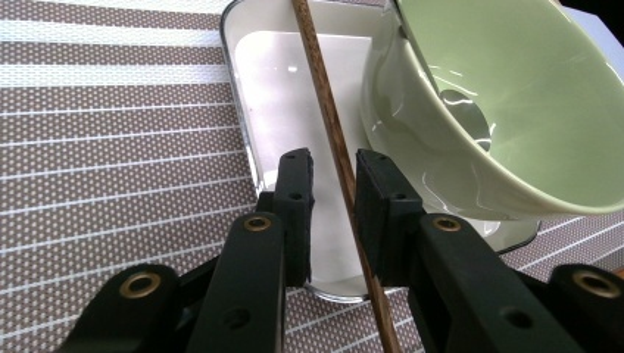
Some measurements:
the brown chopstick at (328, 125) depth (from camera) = 0.13 m
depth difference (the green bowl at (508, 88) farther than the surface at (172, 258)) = 0.06 m
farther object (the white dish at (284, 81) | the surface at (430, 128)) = the white dish at (284, 81)
